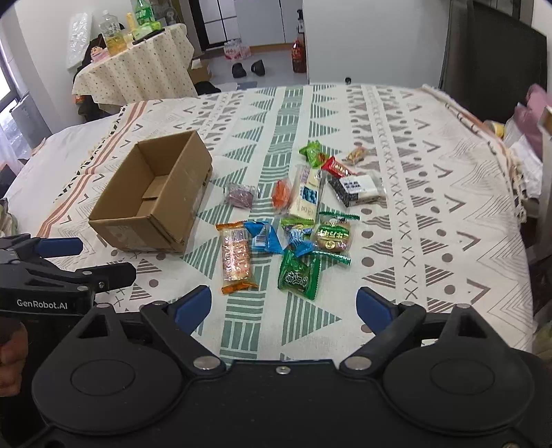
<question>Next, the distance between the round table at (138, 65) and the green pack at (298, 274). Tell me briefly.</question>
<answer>About 41.3in, straight-line.</answer>
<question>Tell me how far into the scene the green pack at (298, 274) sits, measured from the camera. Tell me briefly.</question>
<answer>Roughly 12.4in from the viewpoint.</answer>
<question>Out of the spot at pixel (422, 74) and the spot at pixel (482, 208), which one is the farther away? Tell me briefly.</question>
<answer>That's the spot at pixel (422, 74).</answer>
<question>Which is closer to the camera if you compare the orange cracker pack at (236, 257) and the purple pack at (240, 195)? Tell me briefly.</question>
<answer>The orange cracker pack is nearer the lens.</answer>
